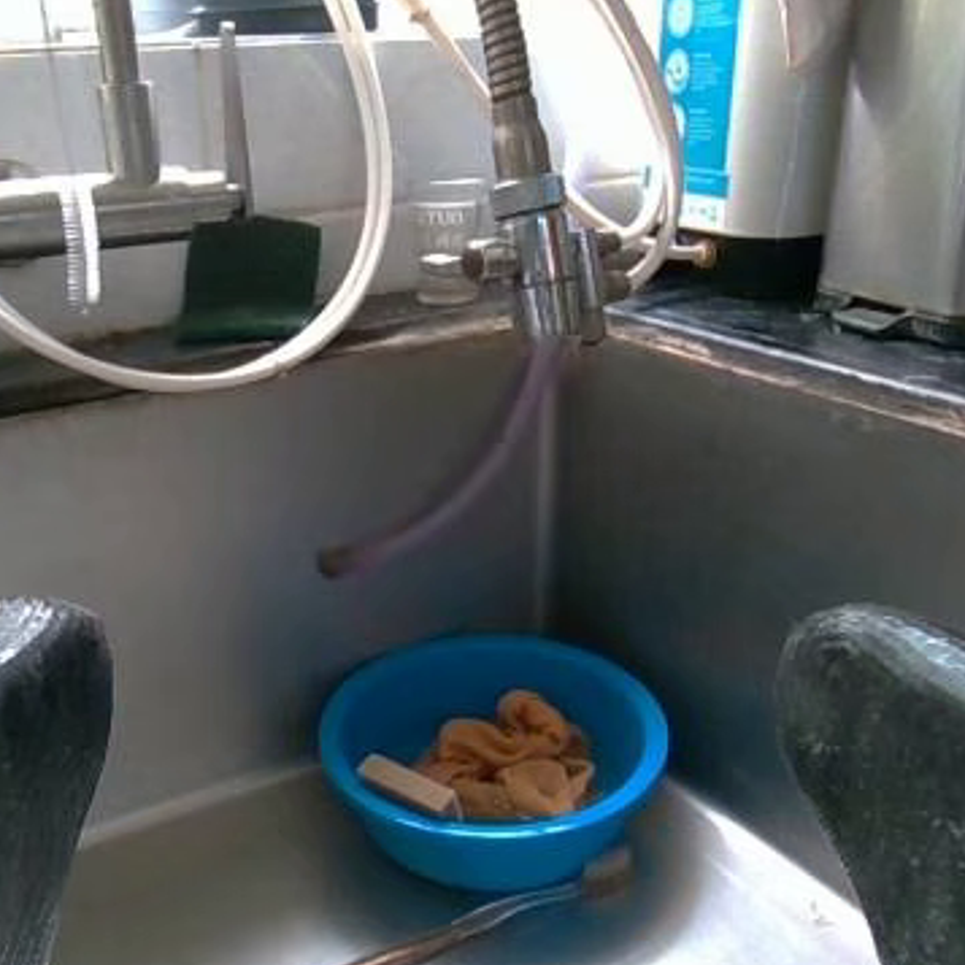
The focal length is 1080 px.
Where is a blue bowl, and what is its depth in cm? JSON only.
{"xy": [393, 706], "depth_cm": 56.7}
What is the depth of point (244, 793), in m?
0.569
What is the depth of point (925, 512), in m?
0.390
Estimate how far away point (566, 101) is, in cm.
56.0
